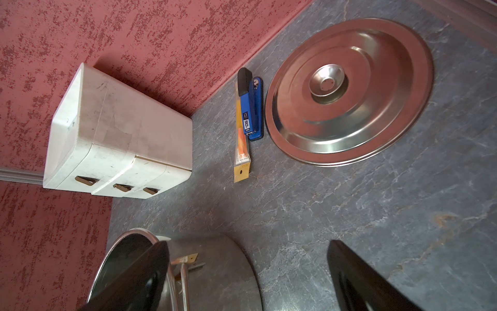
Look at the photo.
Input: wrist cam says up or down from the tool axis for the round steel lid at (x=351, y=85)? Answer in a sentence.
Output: Going by the hand-eye camera, the hand must shift toward the round steel lid at (x=351, y=85) up.
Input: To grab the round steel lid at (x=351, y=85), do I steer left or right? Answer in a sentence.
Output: Relative to the gripper, the round steel lid at (x=351, y=85) is on the right.
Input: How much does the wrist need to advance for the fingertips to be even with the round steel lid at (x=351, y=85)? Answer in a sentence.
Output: The forward distance from the fingertips along the tool axis to the round steel lid at (x=351, y=85) is 237 millimetres.
